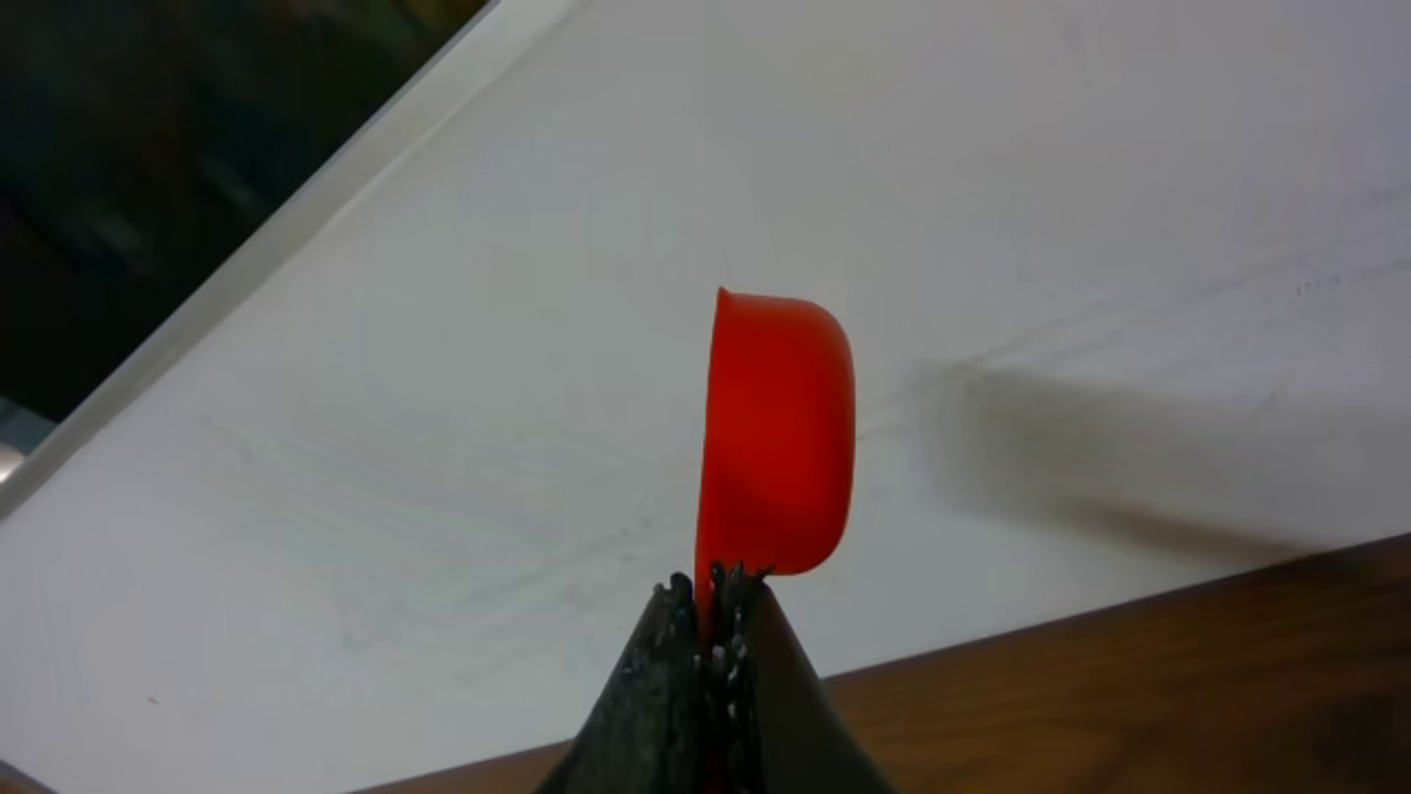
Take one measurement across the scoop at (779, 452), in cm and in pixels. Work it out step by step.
Physical size ≈ 2.3 cm
Endpoints: (705, 447), (852, 458)
Size in pixels = √((852 − 705)² + (458 − 447)²) = 147 px
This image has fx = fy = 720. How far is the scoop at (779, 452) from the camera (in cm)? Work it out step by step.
Depth = focal length × physical size ÷ size in pixels = 720 × 2.3 ÷ 147 = 11.3 cm
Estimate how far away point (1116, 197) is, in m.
0.249
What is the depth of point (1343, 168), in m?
0.230
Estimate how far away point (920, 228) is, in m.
0.270
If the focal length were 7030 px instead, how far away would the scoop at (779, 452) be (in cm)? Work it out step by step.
Depth = focal length × physical size ÷ size in pixels = 7030 × 2.3 ÷ 147 = 110.0 cm
